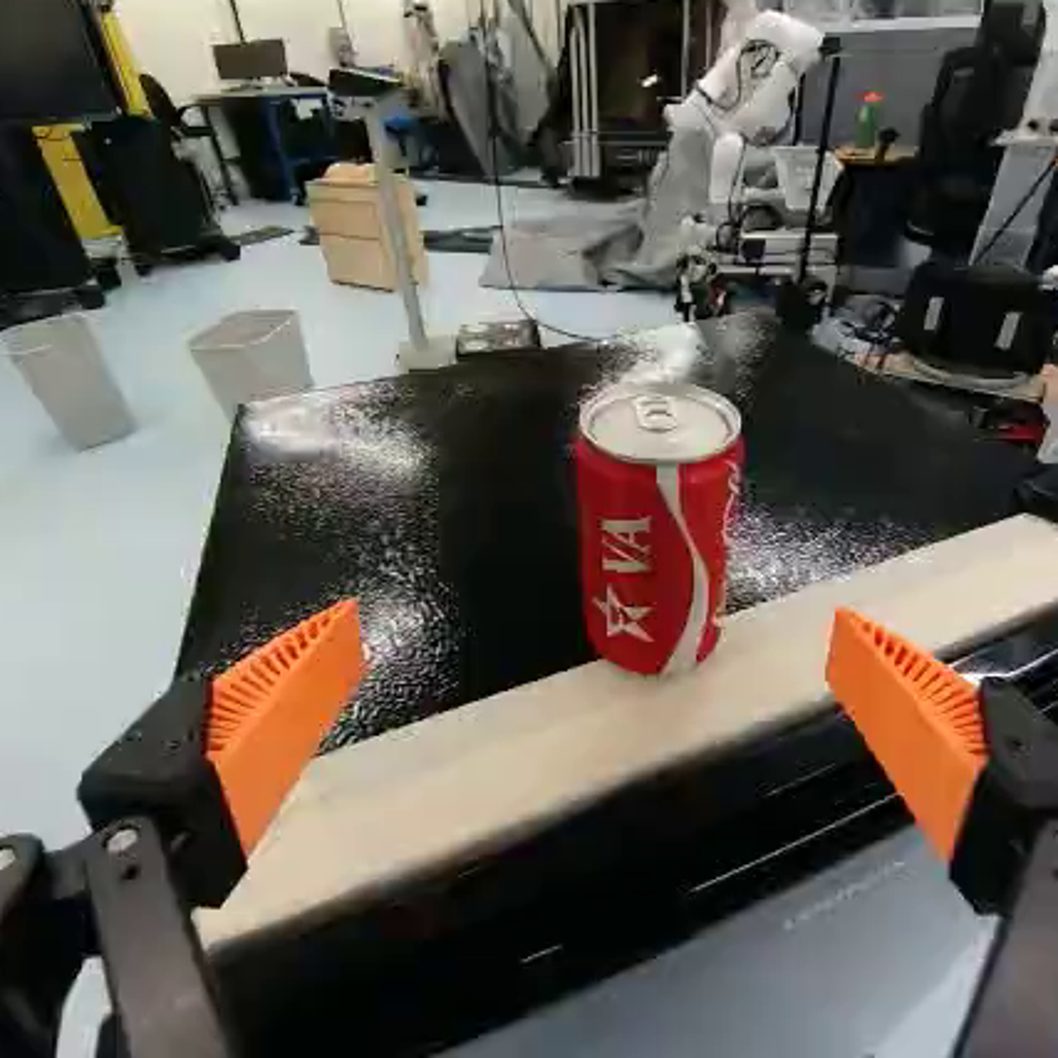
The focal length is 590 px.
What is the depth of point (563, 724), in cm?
22.6
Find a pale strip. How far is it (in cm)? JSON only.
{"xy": [424, 796], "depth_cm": 20.6}
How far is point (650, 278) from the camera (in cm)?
314.2
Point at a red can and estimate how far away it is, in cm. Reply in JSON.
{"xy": [657, 449], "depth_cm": 18.7}
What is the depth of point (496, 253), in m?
3.95
